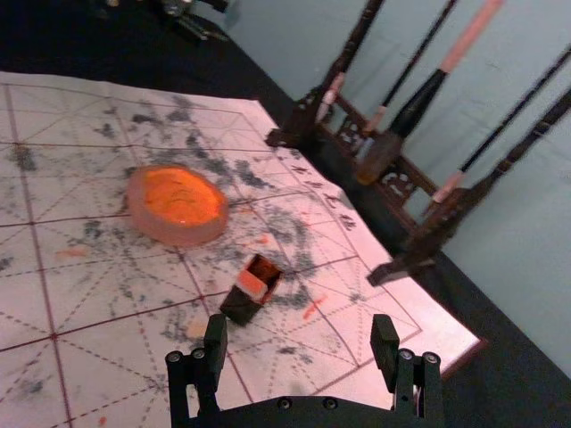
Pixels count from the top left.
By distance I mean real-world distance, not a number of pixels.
Euclidean distance the point at (199, 189) to the point at (282, 349) ... 6.8 inches
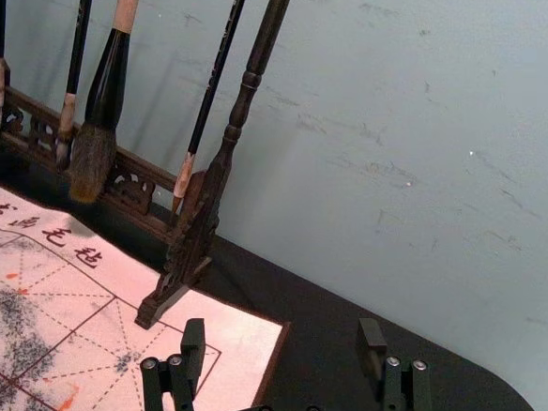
Euclidean distance the point at (374, 143) to the point at (132, 180) ... 9.3 inches
